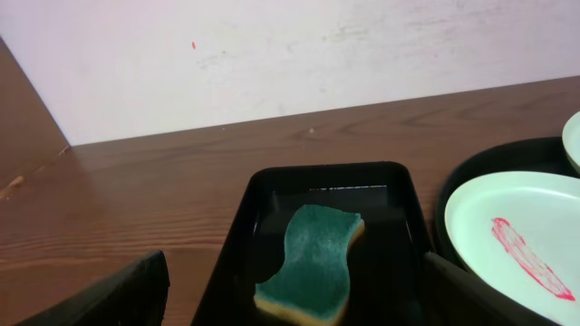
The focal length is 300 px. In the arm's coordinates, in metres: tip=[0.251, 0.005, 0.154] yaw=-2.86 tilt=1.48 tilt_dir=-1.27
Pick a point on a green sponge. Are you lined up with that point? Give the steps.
Green sponge: at (303, 295)
Going straight down, the gripper lands: below the image
Gap right in the image ≈ -0.010 m
Gap up in the image ≈ 0.079 m
Image right, in the arm's axes = (cos(yaw), sin(yaw)) = (cos(-2.86), sin(-2.86)) = (-0.961, -0.278)
Image up, in the arm's axes = (-sin(yaw), cos(yaw)) = (0.278, -0.961)
Move = gap right · image right + gap up · image up = -0.010 · (-0.961, -0.278) + 0.079 · (0.278, -0.961) = (0.032, -0.073) m
New position = tip + move = (0.251, 0.005) + (0.032, -0.073) = (0.283, -0.068) m
Distance to move = √(0.032² + (-0.073)²) = 0.080 m
Lined up (within 0.02 m)? 0.080 ≥ 0.02, so no
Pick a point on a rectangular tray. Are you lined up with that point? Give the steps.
Rectangular tray: at (365, 188)
Going straight down, the gripper lands: below the image
Gap right in the image ≈ 0.069 m
Gap up in the image ≈ 0.233 m
Image right, in the arm's axes = (cos(yaw), sin(yaw)) = (cos(-2.86), sin(-2.86)) = (-0.961, -0.278)
Image up, in the arm's axes = (-sin(yaw), cos(yaw)) = (0.278, -0.961)
Move = gap right · image right + gap up · image up = 0.069 · (-0.961, -0.278) + 0.233 · (0.278, -0.961) = (-0.002, -0.243) m
New position = tip + move = (0.251, 0.005) + (-0.002, -0.243) = (0.249, -0.238) m
Distance to move = √((-0.002)² + (-0.243)²) = 0.243 m
Lined up (within 0.02 m)? 0.243 ≥ 0.02, so no
